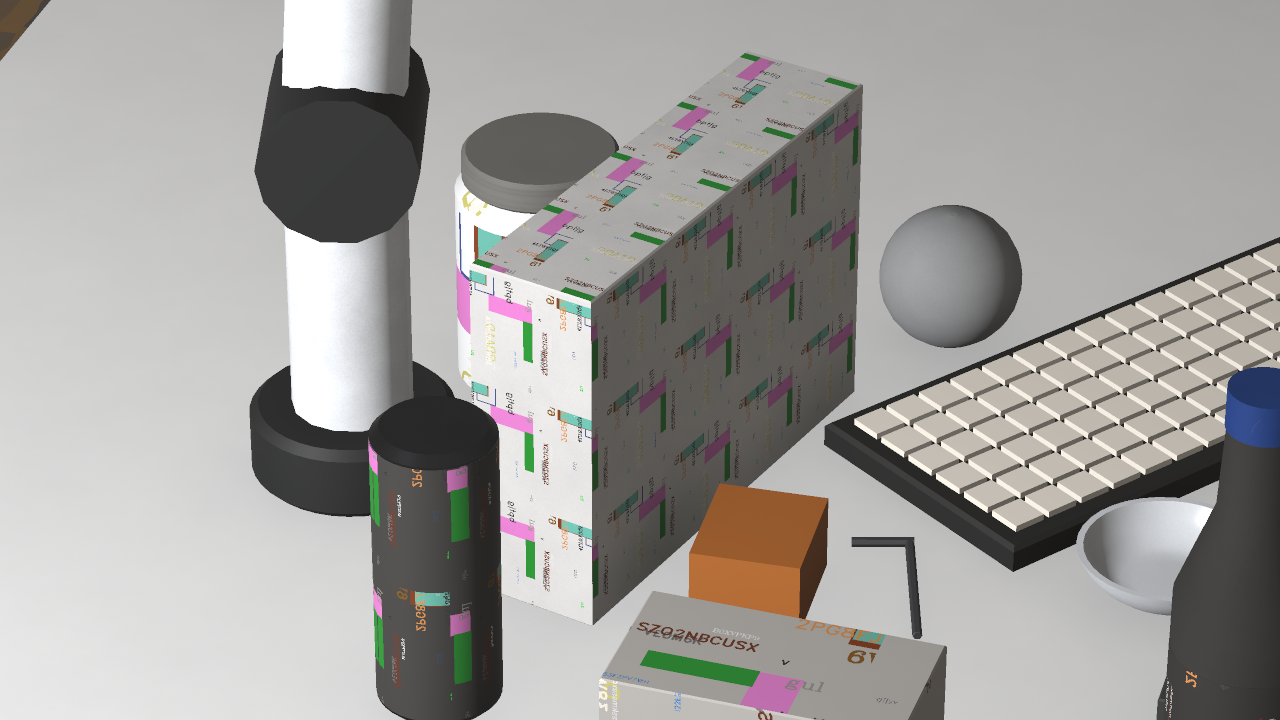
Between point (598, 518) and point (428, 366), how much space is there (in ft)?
0.760

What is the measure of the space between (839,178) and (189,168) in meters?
0.407

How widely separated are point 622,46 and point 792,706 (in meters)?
0.711

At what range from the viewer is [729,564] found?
2.089 m

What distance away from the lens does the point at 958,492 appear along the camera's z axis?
217.0cm

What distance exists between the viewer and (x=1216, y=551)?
1.857 m

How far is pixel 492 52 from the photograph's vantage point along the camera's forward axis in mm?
2557

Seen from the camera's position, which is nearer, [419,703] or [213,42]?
[419,703]

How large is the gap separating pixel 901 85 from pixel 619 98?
146mm

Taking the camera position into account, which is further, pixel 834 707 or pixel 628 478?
pixel 628 478

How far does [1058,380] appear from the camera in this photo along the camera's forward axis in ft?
7.370

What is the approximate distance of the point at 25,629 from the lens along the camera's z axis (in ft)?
6.901

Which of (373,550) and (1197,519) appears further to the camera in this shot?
(1197,519)

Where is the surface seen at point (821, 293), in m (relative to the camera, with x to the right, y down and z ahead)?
(0.082, -0.030, 2.209)

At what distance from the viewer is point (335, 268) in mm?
2131

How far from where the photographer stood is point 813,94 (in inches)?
85.66

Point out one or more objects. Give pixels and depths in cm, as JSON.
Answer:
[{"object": "block", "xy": [760, 550], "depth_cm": 209.3}, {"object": "hex key", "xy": [910, 571], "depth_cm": 213.6}]

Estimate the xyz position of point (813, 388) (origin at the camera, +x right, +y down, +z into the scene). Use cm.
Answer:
(7.9, 1.3, 223.0)
